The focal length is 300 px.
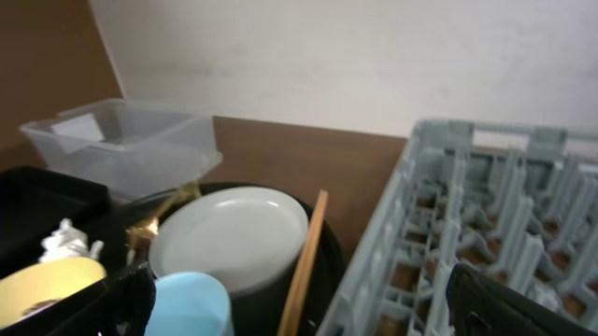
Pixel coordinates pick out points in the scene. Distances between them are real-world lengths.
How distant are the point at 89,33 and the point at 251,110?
0.549m

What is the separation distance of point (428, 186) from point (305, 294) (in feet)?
0.818

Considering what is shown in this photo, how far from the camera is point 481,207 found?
15.16 inches

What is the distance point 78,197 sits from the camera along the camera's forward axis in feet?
1.658

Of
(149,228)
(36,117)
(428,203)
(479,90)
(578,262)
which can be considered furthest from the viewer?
(36,117)

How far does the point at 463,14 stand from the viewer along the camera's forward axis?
487 millimetres

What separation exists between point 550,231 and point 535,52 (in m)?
0.293

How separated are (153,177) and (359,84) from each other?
0.423m

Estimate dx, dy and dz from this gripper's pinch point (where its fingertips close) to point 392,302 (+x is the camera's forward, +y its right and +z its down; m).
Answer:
(0.175, 0.087, 0.087)

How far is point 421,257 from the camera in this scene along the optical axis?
31.7 cm

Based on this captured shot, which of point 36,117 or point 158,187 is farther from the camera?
point 36,117

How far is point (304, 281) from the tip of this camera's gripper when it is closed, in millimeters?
215

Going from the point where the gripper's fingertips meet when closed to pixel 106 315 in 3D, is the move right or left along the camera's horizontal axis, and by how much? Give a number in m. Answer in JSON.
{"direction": "left", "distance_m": 0.046}

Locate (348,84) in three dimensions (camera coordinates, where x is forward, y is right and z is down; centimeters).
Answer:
(62.9, 10.9, -17.1)

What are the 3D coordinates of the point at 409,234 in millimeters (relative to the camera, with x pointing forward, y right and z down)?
(354, 133, 79)

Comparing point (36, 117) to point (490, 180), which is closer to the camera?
point (490, 180)

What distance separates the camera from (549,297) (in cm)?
25.7

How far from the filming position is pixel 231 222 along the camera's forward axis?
0.414 m

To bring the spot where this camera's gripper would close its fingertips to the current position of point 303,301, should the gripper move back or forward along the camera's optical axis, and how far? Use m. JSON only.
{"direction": "forward", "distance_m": 0.188}

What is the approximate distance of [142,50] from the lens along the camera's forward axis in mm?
873

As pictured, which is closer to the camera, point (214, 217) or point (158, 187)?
point (214, 217)

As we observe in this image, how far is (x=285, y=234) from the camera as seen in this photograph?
15.02 inches

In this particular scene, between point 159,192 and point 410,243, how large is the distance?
1.212ft

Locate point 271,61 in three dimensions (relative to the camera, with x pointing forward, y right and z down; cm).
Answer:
(69.0, -5.7, -24.1)

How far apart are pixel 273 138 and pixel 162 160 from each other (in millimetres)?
270

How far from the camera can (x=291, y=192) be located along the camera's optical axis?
1.570 feet

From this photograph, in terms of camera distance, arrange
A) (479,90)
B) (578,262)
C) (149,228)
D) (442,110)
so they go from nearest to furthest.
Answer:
(578,262), (149,228), (479,90), (442,110)
